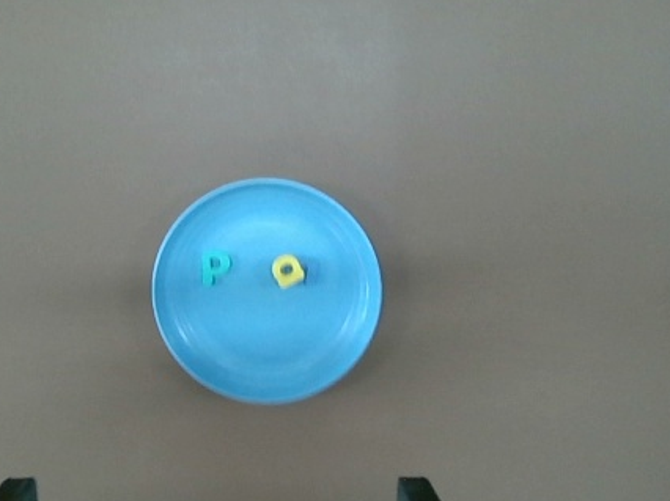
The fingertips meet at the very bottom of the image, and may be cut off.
### To grab the blue plate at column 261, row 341, do I steer left or right?
A: right
B: left
A

### What advance is still needed to bring the fingertips level with the blue plate?
A: 38.2 centimeters
B: 9.5 centimeters
C: 19.1 centimeters
A

